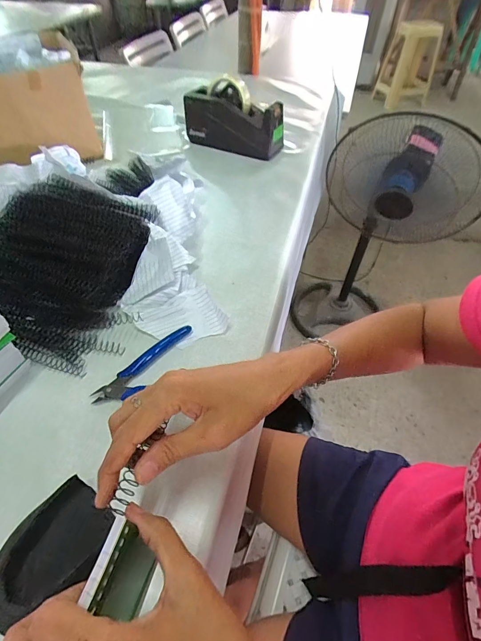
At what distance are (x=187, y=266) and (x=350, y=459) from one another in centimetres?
35.2

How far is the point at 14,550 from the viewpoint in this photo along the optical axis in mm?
245

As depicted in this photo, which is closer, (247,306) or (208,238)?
(247,306)

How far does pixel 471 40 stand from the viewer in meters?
1.969

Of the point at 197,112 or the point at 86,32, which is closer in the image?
the point at 197,112

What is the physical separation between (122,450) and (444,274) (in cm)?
176.5

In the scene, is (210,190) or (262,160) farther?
(262,160)

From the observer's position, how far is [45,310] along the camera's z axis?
1.268ft

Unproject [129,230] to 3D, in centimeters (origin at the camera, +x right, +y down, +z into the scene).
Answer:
(-13.9, -11.2, 42.7)

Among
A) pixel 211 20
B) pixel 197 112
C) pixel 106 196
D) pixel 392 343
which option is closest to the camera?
pixel 392 343

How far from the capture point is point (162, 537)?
8.48 inches

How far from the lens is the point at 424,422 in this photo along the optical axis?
1.139 meters

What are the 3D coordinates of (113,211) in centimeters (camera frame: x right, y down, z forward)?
(-16.6, -14.2, 44.6)

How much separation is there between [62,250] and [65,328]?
0.093m

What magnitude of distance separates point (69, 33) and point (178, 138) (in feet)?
6.775

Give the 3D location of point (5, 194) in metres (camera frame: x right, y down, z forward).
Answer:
(-0.297, -0.160, 0.432)

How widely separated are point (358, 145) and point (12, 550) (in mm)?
935

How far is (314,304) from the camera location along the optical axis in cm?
150.2

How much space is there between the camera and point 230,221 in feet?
1.817

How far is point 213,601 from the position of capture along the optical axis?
198 mm

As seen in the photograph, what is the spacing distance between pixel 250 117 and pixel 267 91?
1.567 ft

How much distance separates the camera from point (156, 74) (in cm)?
111.2

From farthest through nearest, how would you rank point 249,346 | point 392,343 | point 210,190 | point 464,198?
point 464,198 → point 210,190 → point 249,346 → point 392,343
